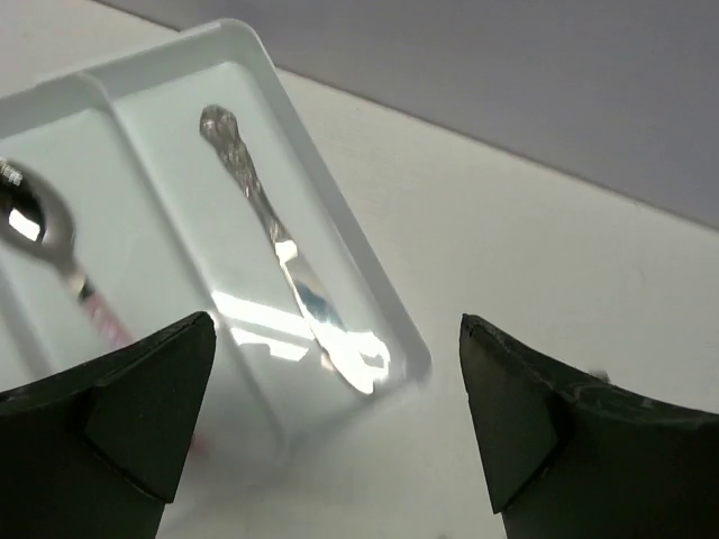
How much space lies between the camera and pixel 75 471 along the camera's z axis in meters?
0.076

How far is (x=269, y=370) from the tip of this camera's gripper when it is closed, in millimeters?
151

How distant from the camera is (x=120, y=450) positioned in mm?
90

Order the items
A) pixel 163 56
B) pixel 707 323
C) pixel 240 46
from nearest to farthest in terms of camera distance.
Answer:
pixel 163 56, pixel 240 46, pixel 707 323

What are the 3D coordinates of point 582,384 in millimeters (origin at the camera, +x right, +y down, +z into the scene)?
(45, 22, 85)

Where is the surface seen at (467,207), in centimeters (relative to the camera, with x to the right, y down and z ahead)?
(9.2, -5.2, 34.7)

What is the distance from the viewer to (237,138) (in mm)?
309

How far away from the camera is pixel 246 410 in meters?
0.278

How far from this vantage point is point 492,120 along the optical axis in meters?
0.342

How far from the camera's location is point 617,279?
1.204ft

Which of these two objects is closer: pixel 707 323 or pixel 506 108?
pixel 506 108

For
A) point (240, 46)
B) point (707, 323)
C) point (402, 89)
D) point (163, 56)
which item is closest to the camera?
point (163, 56)

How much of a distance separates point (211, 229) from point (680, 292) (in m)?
0.391

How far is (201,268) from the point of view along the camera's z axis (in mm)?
288

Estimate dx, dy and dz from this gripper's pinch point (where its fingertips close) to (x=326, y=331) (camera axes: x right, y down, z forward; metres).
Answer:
(-0.011, 0.023, 0.150)

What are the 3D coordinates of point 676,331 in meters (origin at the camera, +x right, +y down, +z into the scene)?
(0.277, 0.049, 0.371)

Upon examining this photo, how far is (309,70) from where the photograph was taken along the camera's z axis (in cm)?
33.7

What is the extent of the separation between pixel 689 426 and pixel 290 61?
346 millimetres

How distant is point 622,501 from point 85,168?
321 mm

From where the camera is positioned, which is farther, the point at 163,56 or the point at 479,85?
the point at 479,85

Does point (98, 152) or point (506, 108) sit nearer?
point (98, 152)

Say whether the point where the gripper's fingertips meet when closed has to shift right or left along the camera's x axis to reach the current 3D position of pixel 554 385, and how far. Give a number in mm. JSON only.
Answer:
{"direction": "right", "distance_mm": 45}

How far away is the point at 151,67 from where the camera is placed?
288 mm

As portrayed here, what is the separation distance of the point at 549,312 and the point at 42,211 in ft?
1.168

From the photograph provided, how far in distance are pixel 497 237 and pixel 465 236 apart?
0.090 feet

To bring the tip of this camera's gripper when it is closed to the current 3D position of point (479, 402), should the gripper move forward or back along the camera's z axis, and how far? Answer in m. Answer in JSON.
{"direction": "back", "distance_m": 0.024}

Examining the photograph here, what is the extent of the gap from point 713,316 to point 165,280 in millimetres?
450
